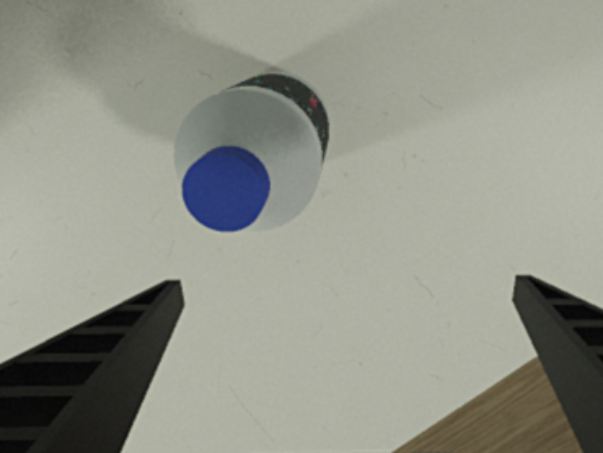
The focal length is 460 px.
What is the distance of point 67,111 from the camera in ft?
0.992

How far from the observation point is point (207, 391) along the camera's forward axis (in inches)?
15.02

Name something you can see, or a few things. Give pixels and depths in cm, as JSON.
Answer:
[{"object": "bottle", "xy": [253, 153], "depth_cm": 17.7}]

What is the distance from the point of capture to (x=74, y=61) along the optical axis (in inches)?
11.39

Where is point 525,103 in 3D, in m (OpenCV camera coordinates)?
(0.137, -0.075, 0.266)

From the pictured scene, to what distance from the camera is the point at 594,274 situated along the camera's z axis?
305 millimetres

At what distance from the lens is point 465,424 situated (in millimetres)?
1350

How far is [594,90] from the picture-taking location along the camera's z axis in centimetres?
25.8

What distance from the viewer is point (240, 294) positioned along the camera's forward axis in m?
0.342

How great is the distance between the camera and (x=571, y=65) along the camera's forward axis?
10.03 inches
